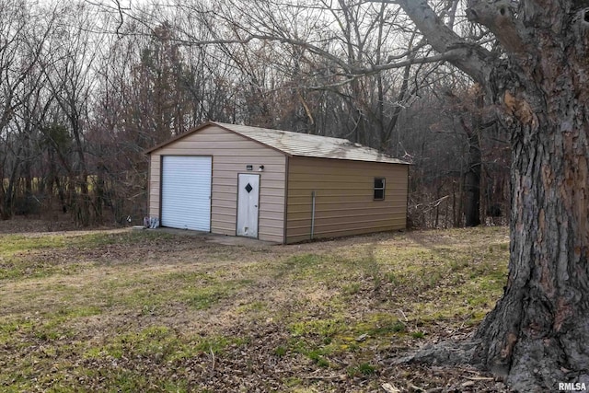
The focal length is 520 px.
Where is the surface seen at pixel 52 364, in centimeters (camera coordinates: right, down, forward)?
(-219, 152, 475)

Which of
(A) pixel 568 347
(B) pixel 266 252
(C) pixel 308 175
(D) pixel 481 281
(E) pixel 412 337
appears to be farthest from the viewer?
(C) pixel 308 175

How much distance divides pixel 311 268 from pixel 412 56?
4021 millimetres

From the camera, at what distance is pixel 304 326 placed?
5.63 metres

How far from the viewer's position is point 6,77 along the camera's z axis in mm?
24328

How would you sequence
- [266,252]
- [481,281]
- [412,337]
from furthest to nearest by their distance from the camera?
[266,252] > [481,281] > [412,337]

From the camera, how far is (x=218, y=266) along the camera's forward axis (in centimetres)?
970

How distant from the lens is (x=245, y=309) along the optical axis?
646 cm

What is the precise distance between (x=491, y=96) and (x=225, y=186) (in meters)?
11.2

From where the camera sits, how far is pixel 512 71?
3.88 m

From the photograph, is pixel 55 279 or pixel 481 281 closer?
pixel 481 281

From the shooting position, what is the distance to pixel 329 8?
25.8ft

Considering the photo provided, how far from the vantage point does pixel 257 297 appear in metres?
7.11

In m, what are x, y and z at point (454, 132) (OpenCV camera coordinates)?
(6.73, -2.72, 22.12)

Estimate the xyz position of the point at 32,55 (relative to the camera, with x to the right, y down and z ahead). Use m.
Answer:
(-12.35, -6.64, 24.77)

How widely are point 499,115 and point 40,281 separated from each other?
7.49 m

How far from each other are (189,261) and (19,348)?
17.3 feet

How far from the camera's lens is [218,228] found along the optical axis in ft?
48.9

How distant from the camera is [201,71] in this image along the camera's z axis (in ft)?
84.8

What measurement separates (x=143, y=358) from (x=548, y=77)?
13.6 ft

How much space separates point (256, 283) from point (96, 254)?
5062mm

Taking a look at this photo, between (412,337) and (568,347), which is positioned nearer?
(568,347)

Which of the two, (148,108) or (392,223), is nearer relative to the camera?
(392,223)
